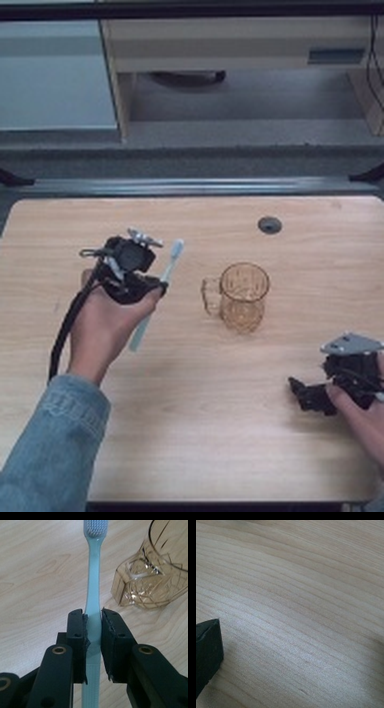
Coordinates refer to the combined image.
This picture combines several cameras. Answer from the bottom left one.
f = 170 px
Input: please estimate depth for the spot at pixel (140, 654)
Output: 7.2 centimeters
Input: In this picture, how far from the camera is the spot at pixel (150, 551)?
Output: 16.6 centimeters
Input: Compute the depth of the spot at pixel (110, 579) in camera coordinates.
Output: 26.2 centimeters
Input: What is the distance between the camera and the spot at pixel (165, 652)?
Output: 23.2 centimeters
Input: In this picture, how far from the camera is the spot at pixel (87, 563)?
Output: 26.7 centimeters
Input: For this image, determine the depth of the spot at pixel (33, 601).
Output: 23.4 centimeters
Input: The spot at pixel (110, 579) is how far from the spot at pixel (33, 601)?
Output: 12.0 centimeters
